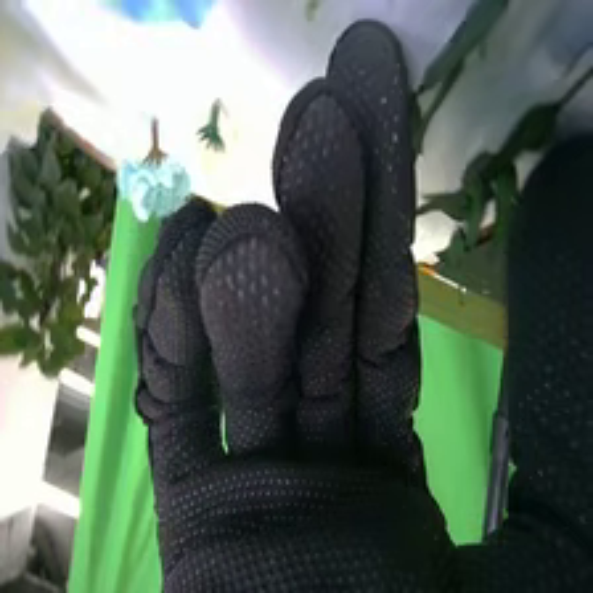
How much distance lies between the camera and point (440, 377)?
3.673 feet

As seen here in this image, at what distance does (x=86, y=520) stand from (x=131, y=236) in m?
0.652

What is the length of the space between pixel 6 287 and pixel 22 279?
94 millimetres

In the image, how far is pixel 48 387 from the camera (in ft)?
9.203

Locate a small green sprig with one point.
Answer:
[213,128]

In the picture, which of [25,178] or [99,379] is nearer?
[99,379]

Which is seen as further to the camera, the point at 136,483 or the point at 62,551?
the point at 62,551

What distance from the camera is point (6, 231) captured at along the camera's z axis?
219.6 centimetres

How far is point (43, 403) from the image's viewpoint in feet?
9.111

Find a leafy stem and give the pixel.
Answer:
(477, 199)

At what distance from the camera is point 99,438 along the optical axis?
117.6 centimetres

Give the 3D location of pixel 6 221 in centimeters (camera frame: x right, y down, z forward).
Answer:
(-216.2, -30.6, 219.4)

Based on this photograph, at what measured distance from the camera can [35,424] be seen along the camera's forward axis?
2721 mm

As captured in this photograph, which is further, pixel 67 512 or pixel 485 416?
pixel 67 512

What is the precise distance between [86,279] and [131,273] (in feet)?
5.878

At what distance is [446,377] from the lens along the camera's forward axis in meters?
1.121

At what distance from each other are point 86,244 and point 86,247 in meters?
0.014

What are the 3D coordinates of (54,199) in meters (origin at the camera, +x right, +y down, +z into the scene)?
(-1.869, -0.407, 2.258)

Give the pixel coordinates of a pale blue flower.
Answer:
(154,186)

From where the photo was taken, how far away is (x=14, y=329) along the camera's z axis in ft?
7.396
